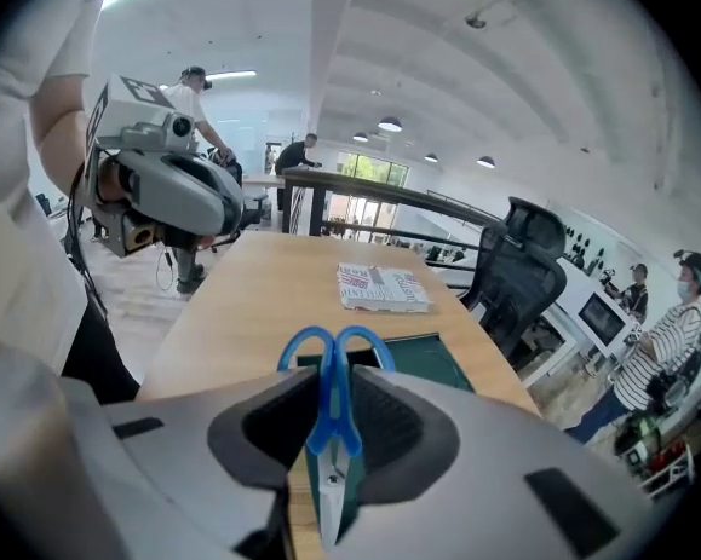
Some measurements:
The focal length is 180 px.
> Which object lies further away from the lens, the point at 486,169 or the point at 464,307?
point at 486,169
> ok so the point at 306,241 and the point at 235,148, which one is further away from the camera in this shot
point at 235,148
> So how far away from us is the point at 475,134 in this picture in centimetres?
411.7
> Of the point at 193,369 and the point at 317,191, which lies nearer to the camera?
point at 193,369
> What's the length of the vector from the point at 475,134 to the point at 464,307 in centimetres?
667.8
> how far apart the point at 306,241 and the point at 193,369
I need it in centimetres.
59.5
